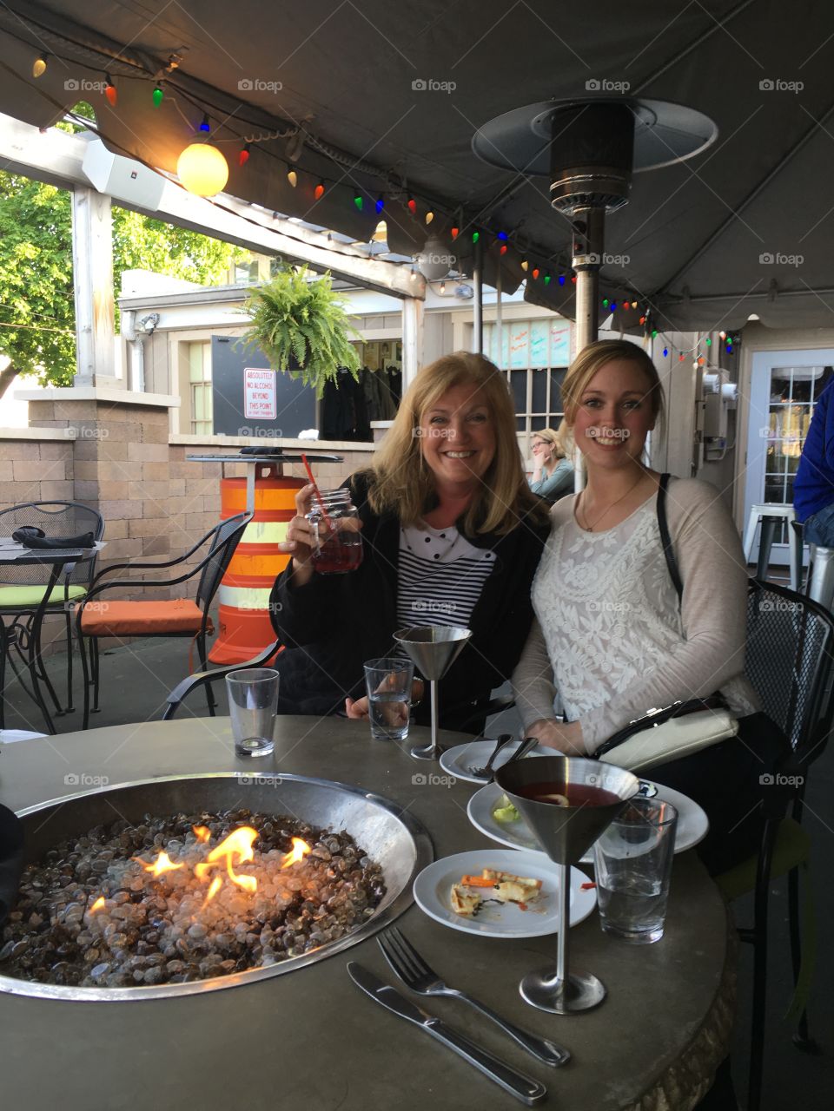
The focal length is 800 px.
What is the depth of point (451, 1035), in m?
0.757
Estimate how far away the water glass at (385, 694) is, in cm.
163.1
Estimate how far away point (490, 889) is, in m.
1.038
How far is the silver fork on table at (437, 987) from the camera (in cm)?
84.7
